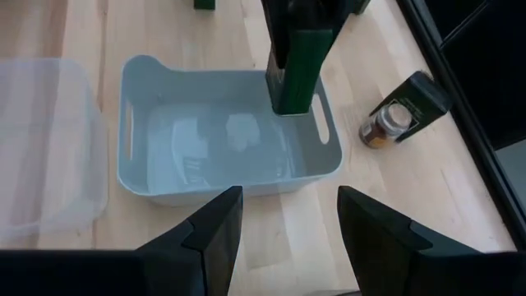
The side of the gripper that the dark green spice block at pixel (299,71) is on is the right.
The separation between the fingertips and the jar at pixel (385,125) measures twenty-five centimetres.
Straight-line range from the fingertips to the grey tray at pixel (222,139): twenty-two centimetres.
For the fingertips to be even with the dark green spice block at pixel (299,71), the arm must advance eleven centimetres.
